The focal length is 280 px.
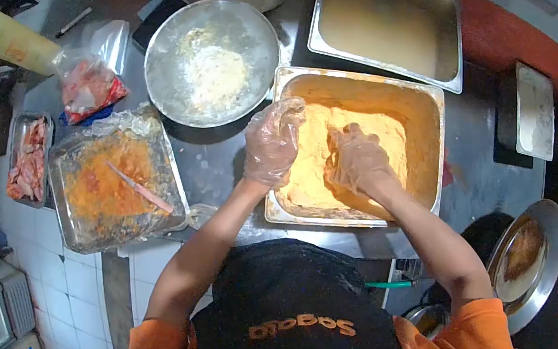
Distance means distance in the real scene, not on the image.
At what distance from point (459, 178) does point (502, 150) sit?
0.830 feet

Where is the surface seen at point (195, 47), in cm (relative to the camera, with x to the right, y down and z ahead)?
(-19.0, -28.6, 56.8)

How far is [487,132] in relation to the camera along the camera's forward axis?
83.9 centimetres

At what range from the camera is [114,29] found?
0.542m

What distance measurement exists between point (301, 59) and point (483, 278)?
57.3 cm

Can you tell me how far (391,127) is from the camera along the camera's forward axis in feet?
1.959

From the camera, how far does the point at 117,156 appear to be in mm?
590

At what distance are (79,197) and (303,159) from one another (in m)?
0.569

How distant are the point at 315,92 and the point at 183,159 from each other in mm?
321

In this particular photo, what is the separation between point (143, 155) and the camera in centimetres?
59.1

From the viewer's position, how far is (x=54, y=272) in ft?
4.593

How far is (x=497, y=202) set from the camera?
84.3cm

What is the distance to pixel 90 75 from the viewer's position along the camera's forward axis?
0.513 m

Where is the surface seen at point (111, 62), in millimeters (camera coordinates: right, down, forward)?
(-407, -266, 555)

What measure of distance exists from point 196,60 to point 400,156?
0.510 meters

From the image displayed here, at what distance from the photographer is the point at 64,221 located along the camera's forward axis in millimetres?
565

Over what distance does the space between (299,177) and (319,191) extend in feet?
0.169

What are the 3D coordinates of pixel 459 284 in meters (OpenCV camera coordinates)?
(0.270, 0.168, 0.335)
